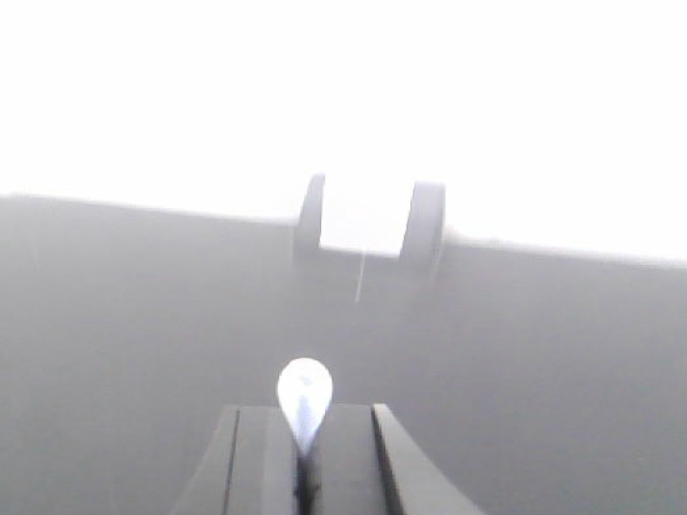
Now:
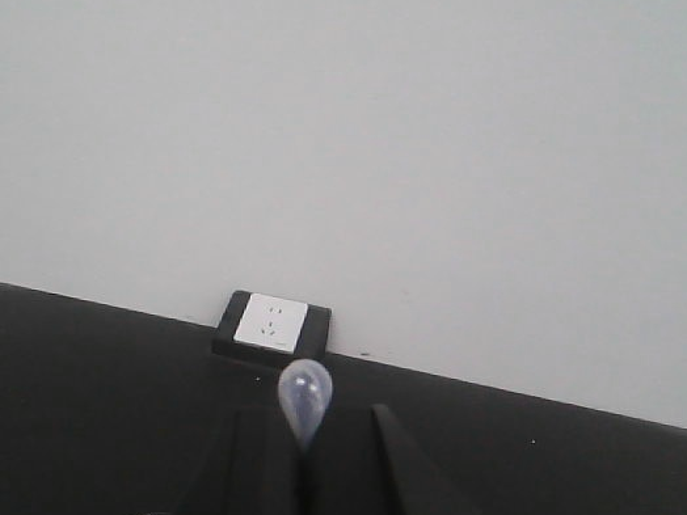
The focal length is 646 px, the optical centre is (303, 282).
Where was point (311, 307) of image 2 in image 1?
[418, 186]
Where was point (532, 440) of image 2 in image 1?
out of view
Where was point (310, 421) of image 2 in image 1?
on the gripper
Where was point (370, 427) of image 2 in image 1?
on the gripper
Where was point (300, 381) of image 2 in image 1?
moved
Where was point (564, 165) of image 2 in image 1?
out of view
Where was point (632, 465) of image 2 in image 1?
out of view
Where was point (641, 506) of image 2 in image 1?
out of view
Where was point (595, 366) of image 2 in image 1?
out of view
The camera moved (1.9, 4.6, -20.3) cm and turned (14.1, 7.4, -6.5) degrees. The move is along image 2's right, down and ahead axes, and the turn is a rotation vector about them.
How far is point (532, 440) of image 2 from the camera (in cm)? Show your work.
In image 1: out of view, so can't triangulate
Estimated depth ≈ 76.8 cm
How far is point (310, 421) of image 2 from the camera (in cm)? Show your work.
In image 1: it moves with the camera, so can't triangulate
Estimated depth ≈ 10.9 cm
